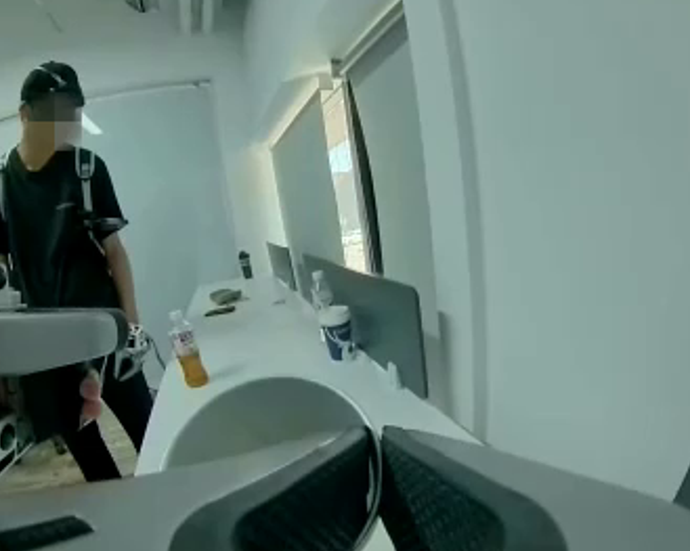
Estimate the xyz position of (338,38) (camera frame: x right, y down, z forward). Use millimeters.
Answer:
(-38, -825, 959)

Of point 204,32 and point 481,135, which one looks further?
point 204,32

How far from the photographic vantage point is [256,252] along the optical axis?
249.7 centimetres

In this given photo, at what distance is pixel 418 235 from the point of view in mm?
1017

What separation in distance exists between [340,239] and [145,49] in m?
2.241

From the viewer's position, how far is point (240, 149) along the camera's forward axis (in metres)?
2.339

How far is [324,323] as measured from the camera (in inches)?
32.18

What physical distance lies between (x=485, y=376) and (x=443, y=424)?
120 millimetres

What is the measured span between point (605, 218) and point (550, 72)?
0.199 meters

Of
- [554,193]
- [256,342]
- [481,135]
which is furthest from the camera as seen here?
[256,342]

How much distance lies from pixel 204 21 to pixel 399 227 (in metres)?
2.292

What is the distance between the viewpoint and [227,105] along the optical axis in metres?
2.249

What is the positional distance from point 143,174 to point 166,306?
1.001 meters

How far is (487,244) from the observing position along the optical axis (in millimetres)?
484

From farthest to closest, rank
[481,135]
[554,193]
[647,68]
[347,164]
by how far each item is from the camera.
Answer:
[347,164], [481,135], [554,193], [647,68]

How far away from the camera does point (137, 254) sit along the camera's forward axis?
218.3 centimetres

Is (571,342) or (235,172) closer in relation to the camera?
(571,342)

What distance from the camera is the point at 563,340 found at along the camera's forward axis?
381 mm

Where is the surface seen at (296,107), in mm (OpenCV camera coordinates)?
(-274, -908, 1610)

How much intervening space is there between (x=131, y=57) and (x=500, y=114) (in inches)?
109.54

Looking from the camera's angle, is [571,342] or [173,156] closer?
[571,342]

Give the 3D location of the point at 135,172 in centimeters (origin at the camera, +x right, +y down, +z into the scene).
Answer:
(-155.7, -75.0, 209.6)

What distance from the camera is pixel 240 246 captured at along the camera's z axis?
8.043ft
